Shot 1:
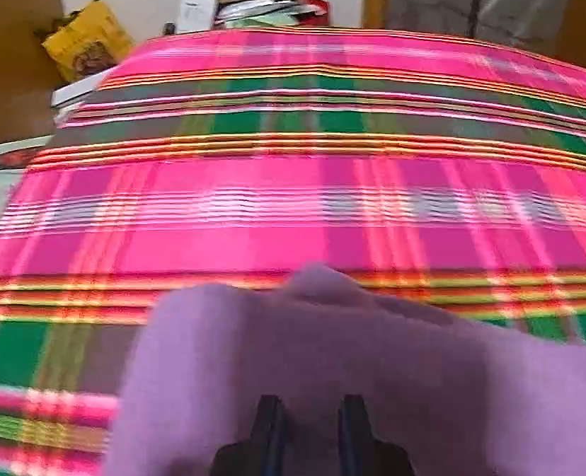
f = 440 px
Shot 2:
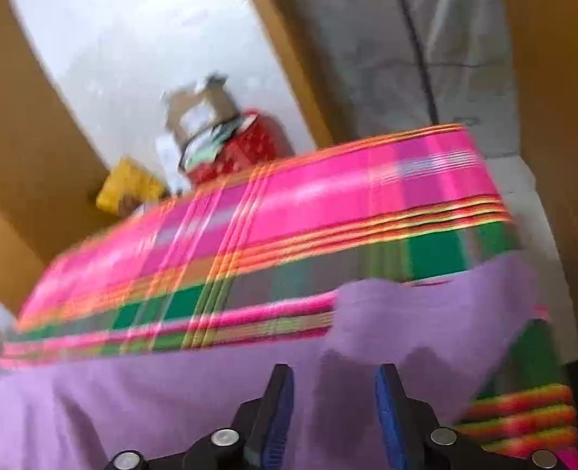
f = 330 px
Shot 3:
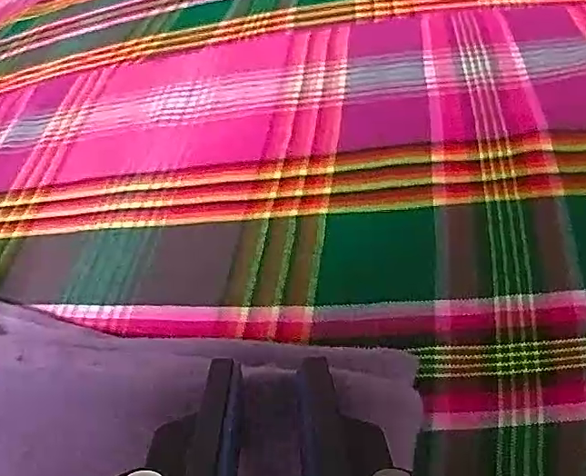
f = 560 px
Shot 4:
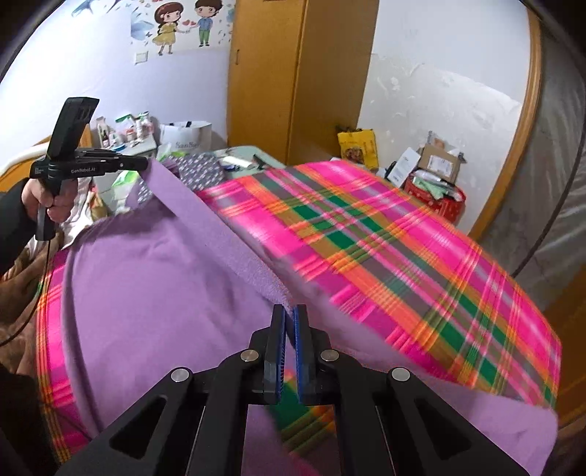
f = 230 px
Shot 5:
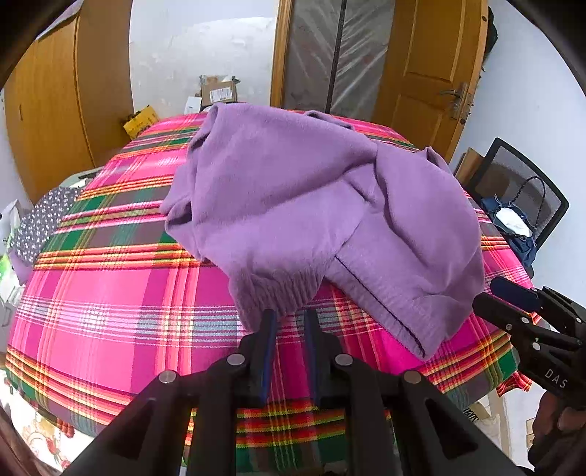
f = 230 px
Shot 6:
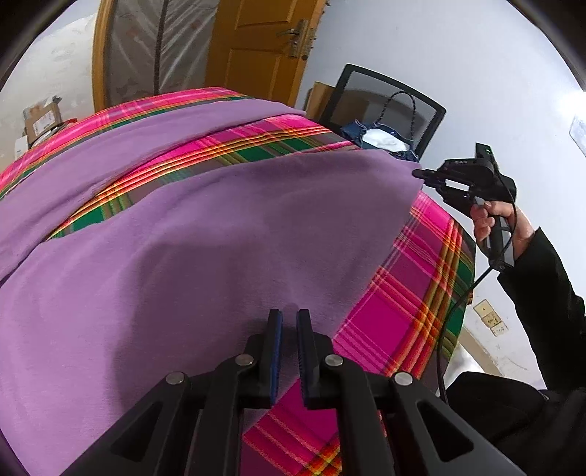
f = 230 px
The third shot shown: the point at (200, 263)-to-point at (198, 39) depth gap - 4.5 inches
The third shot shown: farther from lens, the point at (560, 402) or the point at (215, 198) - the point at (215, 198)
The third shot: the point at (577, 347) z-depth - 5.3 inches
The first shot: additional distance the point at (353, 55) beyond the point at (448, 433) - 12.4 inches
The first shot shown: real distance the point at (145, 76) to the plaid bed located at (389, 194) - 11.4 inches
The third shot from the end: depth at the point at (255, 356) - 3.1 inches
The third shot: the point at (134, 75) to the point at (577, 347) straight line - 10.2 inches
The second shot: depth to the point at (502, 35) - 38.4 inches
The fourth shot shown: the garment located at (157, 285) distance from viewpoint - 8.7 inches
